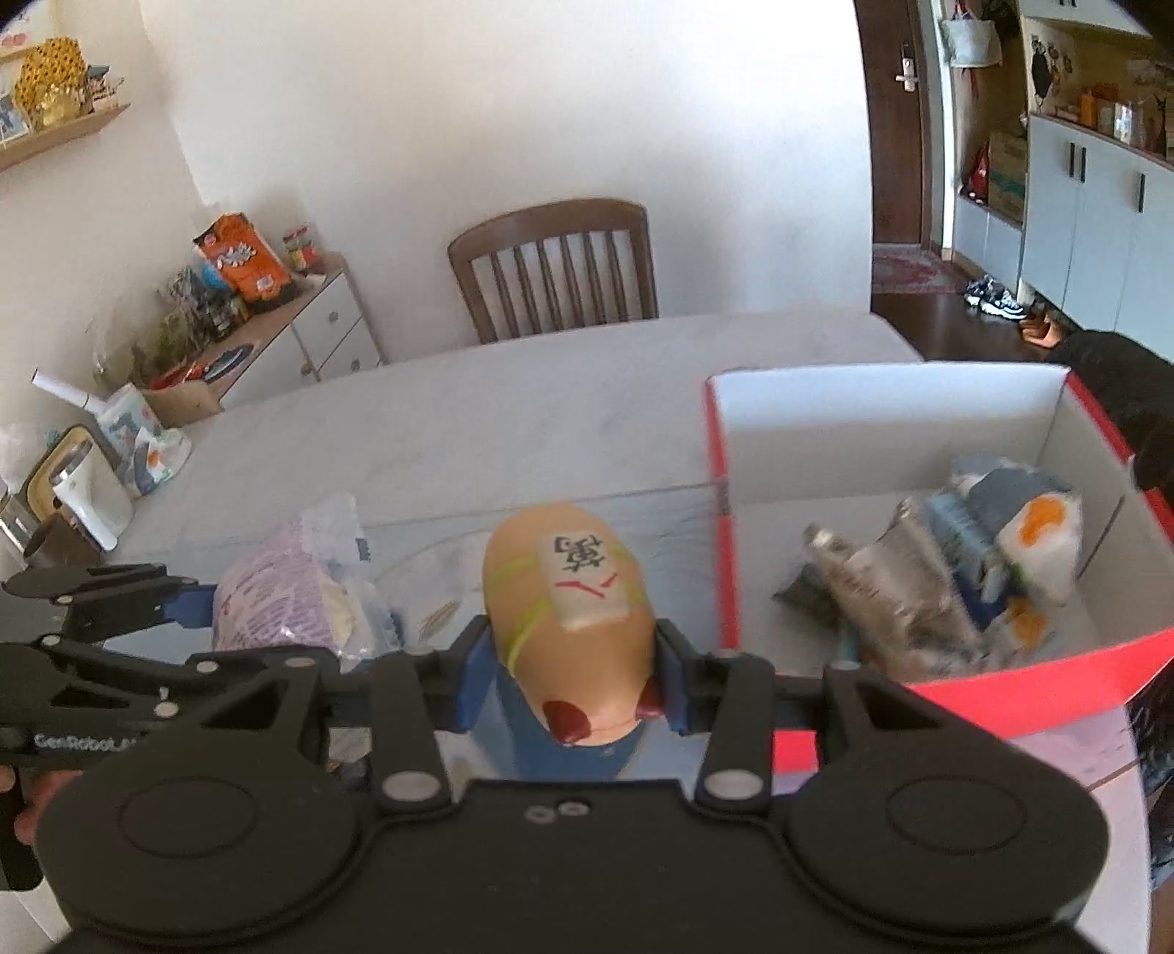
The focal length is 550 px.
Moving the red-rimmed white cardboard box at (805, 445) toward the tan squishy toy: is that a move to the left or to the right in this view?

left

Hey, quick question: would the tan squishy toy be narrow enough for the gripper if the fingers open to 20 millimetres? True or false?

False.

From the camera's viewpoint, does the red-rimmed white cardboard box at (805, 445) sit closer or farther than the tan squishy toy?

farther

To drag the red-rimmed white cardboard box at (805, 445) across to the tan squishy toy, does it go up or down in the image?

down

